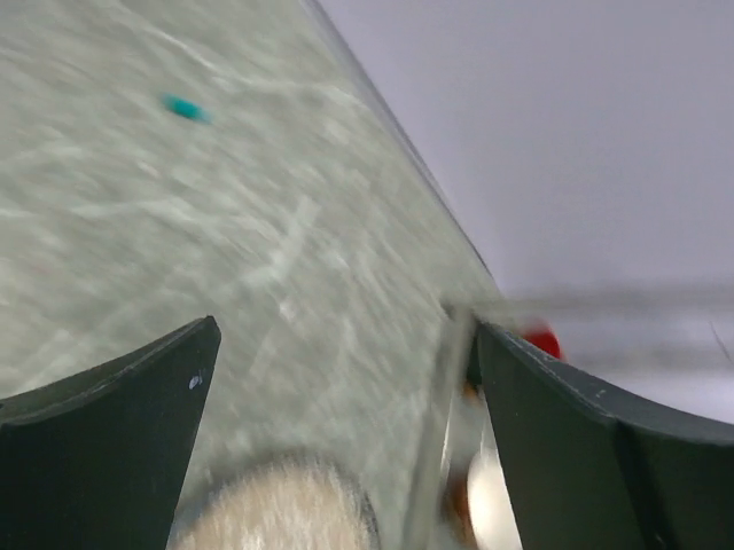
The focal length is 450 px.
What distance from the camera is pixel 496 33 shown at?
479 mm

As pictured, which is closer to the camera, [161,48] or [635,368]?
[161,48]

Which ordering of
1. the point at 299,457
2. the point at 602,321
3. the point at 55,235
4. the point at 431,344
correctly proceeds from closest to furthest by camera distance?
1. the point at 55,235
2. the point at 299,457
3. the point at 431,344
4. the point at 602,321

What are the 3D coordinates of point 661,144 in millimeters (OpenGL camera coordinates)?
(336, 151, -504)

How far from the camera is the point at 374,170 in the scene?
1.878ft

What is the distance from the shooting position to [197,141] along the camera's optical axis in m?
0.396

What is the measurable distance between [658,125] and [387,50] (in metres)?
0.320

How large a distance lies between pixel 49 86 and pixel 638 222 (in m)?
0.663

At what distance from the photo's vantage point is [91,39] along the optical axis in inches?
13.37

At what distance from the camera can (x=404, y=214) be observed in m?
0.610

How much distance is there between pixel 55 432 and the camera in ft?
0.238

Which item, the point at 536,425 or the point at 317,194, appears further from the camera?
the point at 317,194

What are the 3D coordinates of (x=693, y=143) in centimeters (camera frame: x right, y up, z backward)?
(36.1, 14.8, -48.9)

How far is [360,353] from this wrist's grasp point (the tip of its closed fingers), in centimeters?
37.5

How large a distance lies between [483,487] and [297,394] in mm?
297

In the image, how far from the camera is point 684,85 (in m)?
0.447

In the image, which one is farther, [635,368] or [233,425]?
[635,368]

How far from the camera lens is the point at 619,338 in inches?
29.92

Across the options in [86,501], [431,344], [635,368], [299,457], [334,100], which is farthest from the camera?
[635,368]

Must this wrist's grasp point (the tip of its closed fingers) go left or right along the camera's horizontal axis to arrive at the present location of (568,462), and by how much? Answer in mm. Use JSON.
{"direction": "right", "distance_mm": 44}

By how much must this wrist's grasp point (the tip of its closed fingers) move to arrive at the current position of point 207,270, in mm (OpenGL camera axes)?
(-132, 24, -240)

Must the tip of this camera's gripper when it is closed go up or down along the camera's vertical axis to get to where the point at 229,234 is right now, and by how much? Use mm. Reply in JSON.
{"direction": "up", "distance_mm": 58}

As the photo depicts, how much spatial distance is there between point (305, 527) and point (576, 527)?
0.405 meters

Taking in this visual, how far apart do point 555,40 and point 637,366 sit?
626mm

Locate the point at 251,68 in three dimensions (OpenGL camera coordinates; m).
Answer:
(-0.114, 0.211, -0.448)

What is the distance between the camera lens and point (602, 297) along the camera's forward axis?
2.166 feet

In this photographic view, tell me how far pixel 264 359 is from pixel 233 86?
0.263m
